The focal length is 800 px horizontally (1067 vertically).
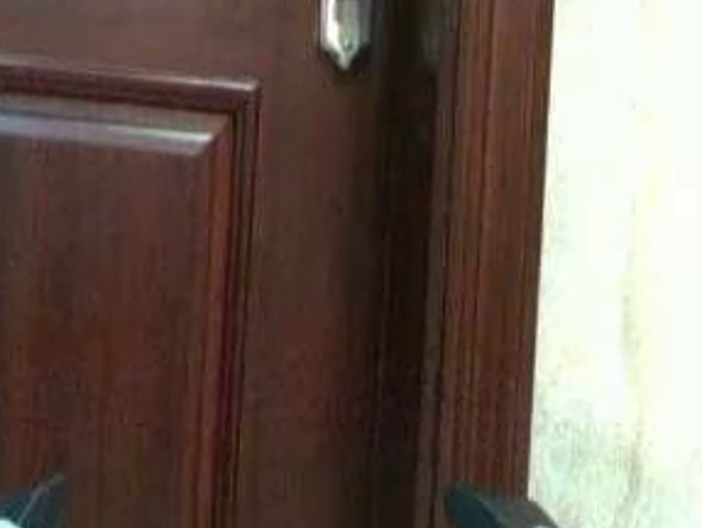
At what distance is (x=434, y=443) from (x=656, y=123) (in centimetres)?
25.6

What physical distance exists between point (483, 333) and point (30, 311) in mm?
364

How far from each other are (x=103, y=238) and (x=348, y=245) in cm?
21.2

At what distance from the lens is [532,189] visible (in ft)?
2.016

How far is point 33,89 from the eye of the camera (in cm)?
63.4

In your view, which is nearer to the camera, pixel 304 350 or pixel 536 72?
pixel 536 72

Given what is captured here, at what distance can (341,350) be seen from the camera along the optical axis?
2.332 feet

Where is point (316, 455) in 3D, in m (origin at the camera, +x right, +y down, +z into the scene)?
(-0.032, 0.126, 0.709)

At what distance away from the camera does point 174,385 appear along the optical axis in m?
0.676

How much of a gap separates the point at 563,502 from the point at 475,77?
0.836 feet

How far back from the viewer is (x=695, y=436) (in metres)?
0.684

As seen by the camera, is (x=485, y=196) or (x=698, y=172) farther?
(x=698, y=172)

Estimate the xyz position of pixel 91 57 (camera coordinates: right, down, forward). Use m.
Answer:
(-0.218, -0.131, 0.646)

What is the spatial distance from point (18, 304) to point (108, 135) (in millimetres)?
131

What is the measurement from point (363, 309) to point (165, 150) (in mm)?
201

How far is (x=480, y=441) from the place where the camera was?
611mm

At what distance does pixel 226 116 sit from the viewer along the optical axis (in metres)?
0.678

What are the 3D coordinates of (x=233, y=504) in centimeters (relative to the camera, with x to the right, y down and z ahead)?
(-10.4, 15.7, 69.3)

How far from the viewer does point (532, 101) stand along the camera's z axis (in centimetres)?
61.4

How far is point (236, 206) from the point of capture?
0.683 meters
